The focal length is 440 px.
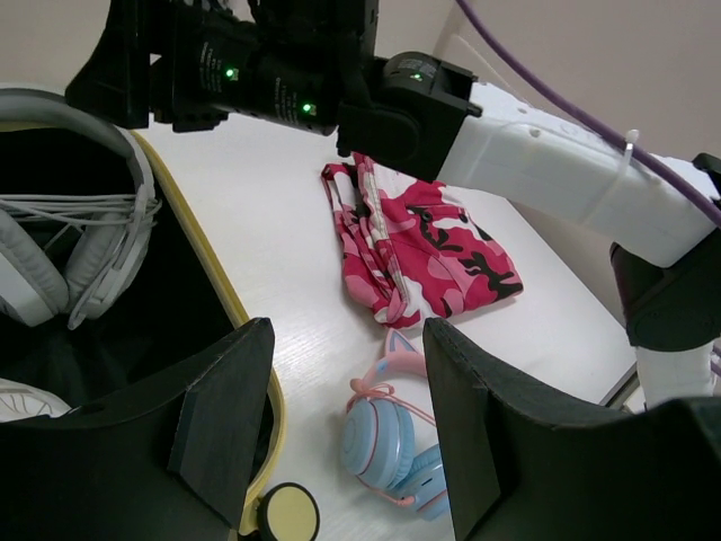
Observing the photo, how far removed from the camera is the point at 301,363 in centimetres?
49.8

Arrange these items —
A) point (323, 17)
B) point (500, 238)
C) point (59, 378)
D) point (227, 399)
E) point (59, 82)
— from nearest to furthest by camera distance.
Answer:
point (227, 399)
point (323, 17)
point (59, 378)
point (59, 82)
point (500, 238)

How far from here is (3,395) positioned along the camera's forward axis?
0.280 metres

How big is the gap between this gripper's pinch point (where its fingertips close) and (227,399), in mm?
56

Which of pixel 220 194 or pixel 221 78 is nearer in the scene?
pixel 221 78

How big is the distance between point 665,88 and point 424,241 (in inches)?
17.62

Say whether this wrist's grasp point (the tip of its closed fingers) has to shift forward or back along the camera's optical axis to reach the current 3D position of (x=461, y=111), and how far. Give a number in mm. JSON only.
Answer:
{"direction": "forward", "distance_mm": 115}

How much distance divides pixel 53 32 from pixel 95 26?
4.5cm

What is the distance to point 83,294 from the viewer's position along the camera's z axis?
385mm

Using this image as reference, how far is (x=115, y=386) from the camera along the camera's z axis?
1.293 ft

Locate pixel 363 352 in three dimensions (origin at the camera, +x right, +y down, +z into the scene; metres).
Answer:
(0.000, 0.091, 0.537)

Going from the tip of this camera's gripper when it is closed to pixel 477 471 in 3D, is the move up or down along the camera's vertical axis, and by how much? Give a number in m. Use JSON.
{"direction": "down", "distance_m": 0.021}

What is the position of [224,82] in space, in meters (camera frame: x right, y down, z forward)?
(-0.091, -0.128, 0.288)

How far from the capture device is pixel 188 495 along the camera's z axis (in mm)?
80

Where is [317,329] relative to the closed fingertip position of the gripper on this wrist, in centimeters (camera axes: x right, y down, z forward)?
(-5.0, 4.7, 38.2)

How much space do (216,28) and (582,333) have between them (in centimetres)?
68.9

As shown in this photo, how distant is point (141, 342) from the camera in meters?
0.427

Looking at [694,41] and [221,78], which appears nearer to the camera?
[221,78]

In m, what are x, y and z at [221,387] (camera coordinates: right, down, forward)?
(-0.032, 0.025, 0.098)

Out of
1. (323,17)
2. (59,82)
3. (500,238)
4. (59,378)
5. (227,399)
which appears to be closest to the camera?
(227,399)

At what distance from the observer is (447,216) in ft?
2.235

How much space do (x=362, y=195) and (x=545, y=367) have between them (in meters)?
0.374

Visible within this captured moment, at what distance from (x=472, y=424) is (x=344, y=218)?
570 mm

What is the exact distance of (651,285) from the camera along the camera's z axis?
315 millimetres

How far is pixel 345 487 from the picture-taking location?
0.437 metres

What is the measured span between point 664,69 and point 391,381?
2.055 feet

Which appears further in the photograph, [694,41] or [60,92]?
[694,41]
